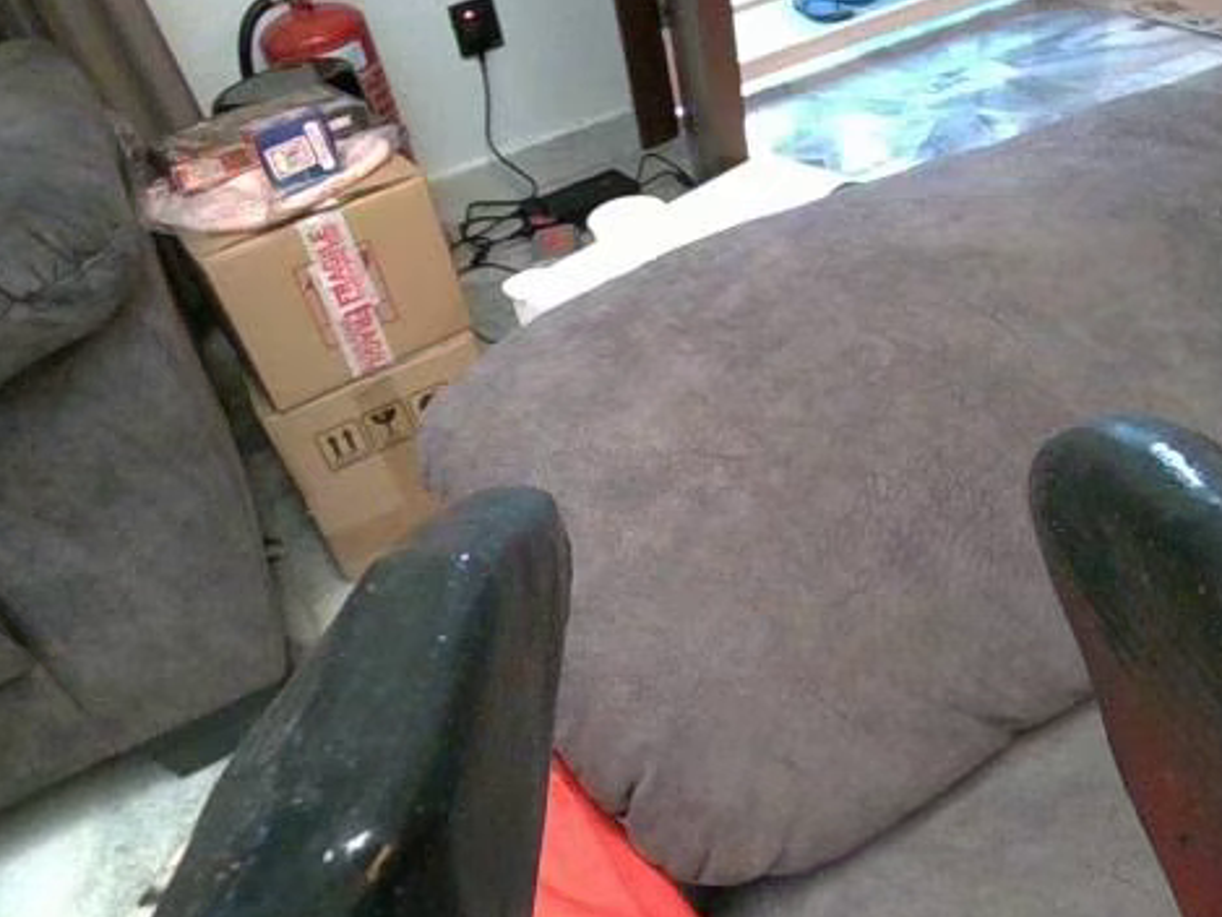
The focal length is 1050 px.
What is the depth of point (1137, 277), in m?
0.440
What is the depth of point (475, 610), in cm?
7.0
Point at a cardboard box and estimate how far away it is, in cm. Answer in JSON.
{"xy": [337, 293], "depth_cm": 100.5}
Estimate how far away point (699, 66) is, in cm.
101.1
